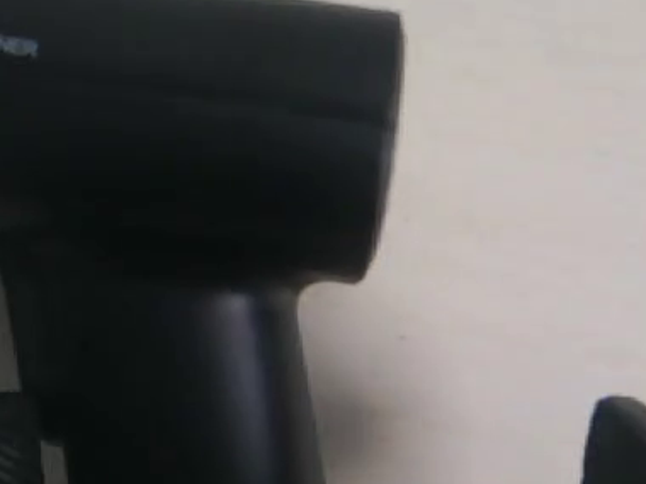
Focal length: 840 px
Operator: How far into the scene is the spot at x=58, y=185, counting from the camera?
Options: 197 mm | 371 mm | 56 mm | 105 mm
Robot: 105 mm
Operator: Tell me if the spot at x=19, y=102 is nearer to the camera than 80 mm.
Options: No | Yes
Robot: No
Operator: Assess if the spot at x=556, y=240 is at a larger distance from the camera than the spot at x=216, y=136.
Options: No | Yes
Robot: Yes
